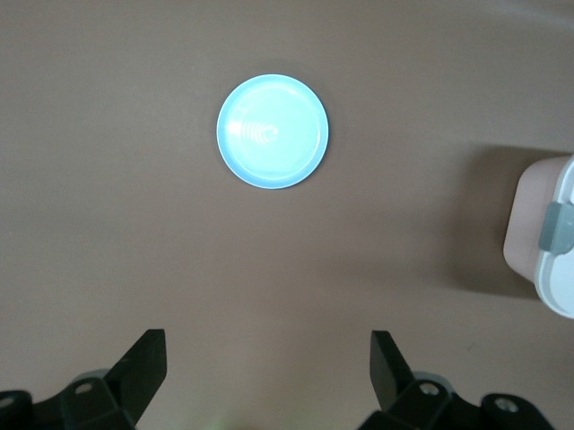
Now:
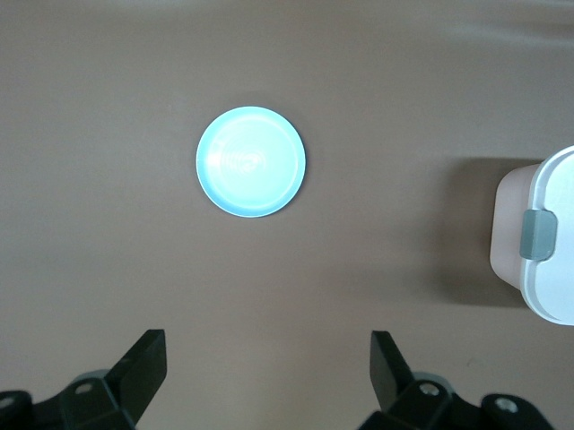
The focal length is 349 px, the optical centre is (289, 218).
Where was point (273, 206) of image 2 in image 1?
[292, 179]
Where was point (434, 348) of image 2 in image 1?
[438, 330]
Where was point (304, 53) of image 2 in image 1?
[336, 22]
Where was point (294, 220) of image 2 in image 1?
[311, 195]
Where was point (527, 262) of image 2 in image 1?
[545, 255]
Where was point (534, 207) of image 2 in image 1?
[559, 200]
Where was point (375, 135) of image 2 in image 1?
[401, 114]
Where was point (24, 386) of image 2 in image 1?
[37, 335]
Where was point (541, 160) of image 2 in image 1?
[570, 153]
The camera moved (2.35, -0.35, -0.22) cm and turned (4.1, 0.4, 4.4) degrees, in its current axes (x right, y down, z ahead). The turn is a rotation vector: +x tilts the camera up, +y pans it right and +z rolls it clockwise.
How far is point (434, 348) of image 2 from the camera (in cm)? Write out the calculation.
Same point in image 1: (438, 330)
Lens distortion: small
Corrected for the turn = (438, 330) rotated by (-4.1, -0.4, -4.4) degrees = (448, 346)
Parallax in x = 448 − 434 = 14 px
Pixels from centre = 448 − 289 = 159 px
Depth = (focal length × move right − pixels from centre × move ahead) ÷ parallax = (349 × 2.35 − 159 × (-0.22)) ÷ 14 = (820.15 − (-34.98)) ÷ 14 = 855.13 ÷ 14 = 61.1 cm
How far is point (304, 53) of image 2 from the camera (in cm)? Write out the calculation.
Same point in image 1: (336, 22)
Lens distortion: small
Corrected for the turn = (336, 22) rotated by (-4.1, -0.4, -4.4) degrees = (318, 51)
Parallax in x = 318 − 304 = 14 px
Pixels from centre = 318 − 289 = 29 px
Depth = (focal length × move right − pixels from centre × move ahead) ÷ parallax = (349 × 2.35 − 29 × (-0.22)) ÷ 14 = (820.15 − (-6.38)) ÷ 14 = 826.53 ÷ 14 = 59.0 cm
